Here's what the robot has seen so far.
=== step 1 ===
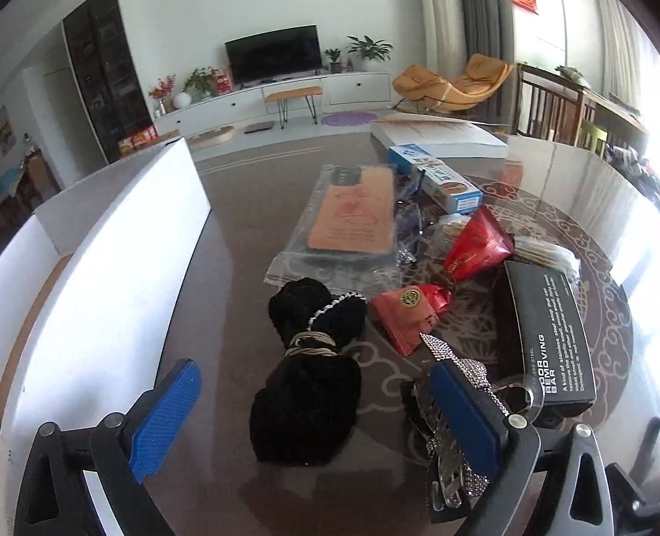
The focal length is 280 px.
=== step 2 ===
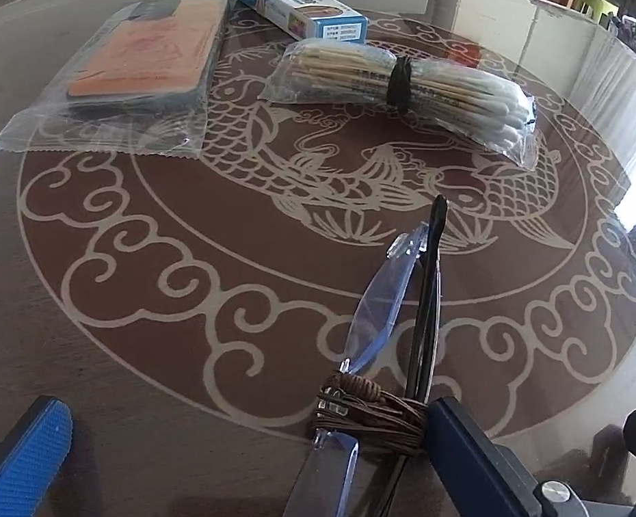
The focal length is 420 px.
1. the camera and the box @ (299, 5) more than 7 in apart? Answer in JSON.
{"estimate": true}
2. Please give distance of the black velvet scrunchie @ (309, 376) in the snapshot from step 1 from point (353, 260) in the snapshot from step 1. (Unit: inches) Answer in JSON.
{"estimate_in": 4.5}
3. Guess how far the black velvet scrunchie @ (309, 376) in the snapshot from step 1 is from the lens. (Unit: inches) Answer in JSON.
{"estimate_in": 4.9}
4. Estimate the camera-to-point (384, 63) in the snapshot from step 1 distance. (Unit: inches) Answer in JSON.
{"estimate_in": 84.7}
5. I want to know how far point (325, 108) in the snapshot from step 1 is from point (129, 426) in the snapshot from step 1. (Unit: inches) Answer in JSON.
{"estimate_in": 110.3}
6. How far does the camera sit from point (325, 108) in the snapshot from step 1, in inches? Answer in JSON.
{"estimate_in": 92.9}
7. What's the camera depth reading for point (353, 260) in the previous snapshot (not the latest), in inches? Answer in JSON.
{"estimate_in": 8.6}
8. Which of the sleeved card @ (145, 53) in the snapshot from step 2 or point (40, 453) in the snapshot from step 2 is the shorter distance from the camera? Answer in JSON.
{"estimate": "point (40, 453) in the snapshot from step 2"}
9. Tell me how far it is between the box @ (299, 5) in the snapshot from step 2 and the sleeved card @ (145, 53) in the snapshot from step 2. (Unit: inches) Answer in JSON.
{"estimate_in": 4.2}
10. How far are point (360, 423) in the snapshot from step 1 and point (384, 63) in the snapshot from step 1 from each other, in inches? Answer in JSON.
{"estimate_in": 116.6}
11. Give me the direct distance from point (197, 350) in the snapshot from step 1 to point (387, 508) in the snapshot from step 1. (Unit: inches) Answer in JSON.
{"estimate_in": 6.5}
